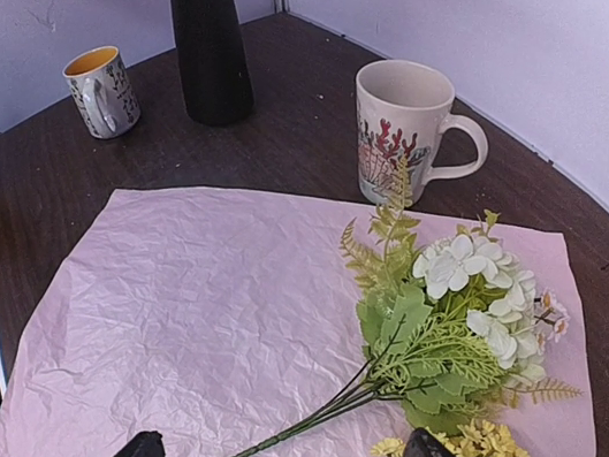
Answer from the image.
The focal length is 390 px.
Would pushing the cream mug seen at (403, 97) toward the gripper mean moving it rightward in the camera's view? no
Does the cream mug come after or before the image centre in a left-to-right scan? after
